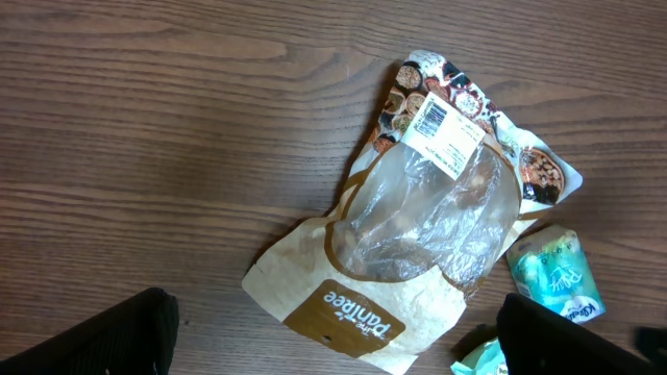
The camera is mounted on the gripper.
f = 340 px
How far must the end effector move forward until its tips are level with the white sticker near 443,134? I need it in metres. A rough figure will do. 0.14m from the fingertips.
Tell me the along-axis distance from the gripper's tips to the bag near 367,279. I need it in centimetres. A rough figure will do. The bag near 367,279 is 10cm ahead.
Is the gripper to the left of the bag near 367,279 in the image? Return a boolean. True
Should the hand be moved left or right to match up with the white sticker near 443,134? Should be right.
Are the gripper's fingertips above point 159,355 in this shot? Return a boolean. True.
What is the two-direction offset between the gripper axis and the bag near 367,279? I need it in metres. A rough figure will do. Move the gripper 0.02m right and 0.08m down.
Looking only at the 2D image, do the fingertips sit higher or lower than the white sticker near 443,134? In the 2D image, the fingertips appear lower than the white sticker near 443,134.
